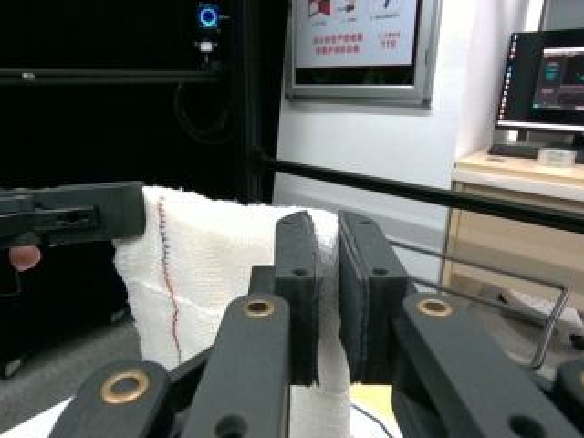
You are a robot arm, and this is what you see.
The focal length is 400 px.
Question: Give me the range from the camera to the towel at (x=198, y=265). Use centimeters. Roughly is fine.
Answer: 17cm

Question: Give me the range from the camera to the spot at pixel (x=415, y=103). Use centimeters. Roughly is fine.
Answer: 135cm

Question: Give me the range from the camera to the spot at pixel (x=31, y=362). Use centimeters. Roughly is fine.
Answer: 149cm

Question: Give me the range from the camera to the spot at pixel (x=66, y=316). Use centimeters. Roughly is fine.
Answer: 150cm

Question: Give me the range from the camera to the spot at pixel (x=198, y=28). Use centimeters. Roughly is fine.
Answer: 139cm

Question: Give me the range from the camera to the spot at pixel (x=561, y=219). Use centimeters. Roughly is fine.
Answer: 90cm

